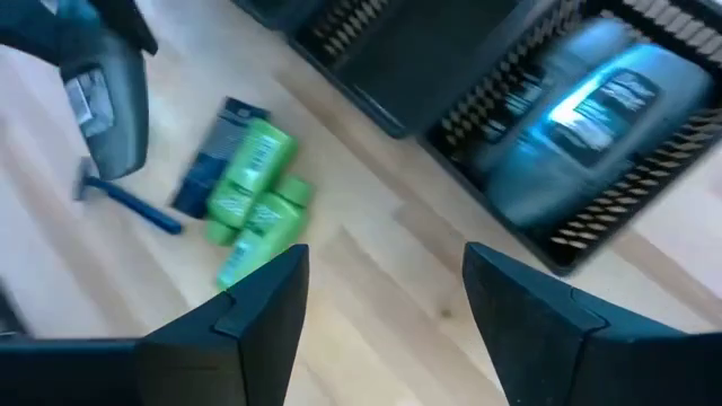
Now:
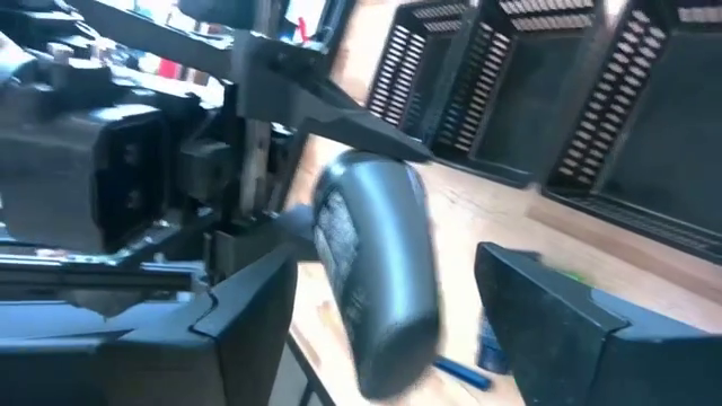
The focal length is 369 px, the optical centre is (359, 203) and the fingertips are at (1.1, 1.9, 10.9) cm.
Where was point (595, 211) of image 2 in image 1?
[333, 79]
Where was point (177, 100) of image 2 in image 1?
out of view
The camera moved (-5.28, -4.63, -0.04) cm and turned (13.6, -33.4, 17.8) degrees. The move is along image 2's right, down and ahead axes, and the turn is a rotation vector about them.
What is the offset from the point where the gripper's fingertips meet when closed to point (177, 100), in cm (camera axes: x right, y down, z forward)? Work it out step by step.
Same point in image 1: out of view, so can't triangulate
Estimated depth ≈ 14.7 cm
Right of the camera = (x − centre x) × depth ÷ focal length = (177 − 359) × 14.7 ÷ 369 = -7.3 cm
Down from the camera = (y − centre y) × depth ÷ focal length = (100 − 203) × 14.7 ÷ 369 = -4.1 cm
Offset = (right, down, depth) − fingertips = (-7.3, -4.1, 14.7) − (1.1, 1.9, 10.9) = (-8.4, -6.0, 3.8) cm
Between the fingers? no
